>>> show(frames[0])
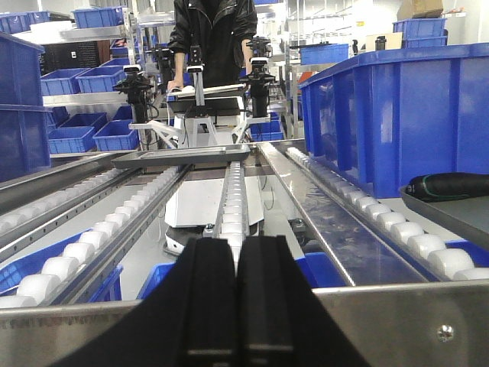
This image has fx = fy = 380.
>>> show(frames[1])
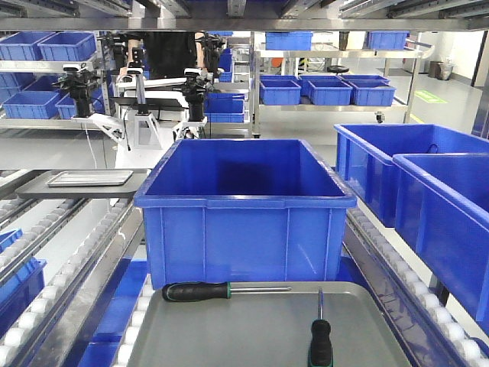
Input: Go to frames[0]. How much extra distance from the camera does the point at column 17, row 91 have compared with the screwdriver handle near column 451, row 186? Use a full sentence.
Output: Along the optical axis, the point at column 17, row 91 is offset behind the screwdriver handle near column 451, row 186 by 51.0 centimeters.
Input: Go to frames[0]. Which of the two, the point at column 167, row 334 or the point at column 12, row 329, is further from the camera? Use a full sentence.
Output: Checking the point at column 167, row 334 against the point at column 12, row 329, the farther from the camera turns out to be the point at column 12, row 329.
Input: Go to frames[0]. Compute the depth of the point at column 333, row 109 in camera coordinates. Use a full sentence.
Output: The point at column 333, row 109 lies at roughly 63.7 centimeters from the camera.
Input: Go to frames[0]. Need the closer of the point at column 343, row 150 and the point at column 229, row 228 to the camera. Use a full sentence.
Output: Of the point at column 229, row 228 and the point at column 343, row 150, the one nearer the lens is the point at column 229, row 228.
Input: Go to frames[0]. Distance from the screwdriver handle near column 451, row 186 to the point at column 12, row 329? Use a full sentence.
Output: Going straight from the point at column 12, row 329 to the screwdriver handle near column 451, row 186 covers 40.5 centimeters.
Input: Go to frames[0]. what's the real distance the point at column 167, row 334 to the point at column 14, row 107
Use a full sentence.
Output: A string stretched from the point at column 167, row 334 to the point at column 14, row 107 would measure 96.6 centimeters.
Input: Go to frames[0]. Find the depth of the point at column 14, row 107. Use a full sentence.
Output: From where the picture was taken, the point at column 14, row 107 is about 87.8 centimeters away.
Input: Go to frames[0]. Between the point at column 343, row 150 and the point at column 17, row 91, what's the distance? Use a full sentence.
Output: Measured point to point, the point at column 343, row 150 and the point at column 17, row 91 are 78.3 centimeters apart.
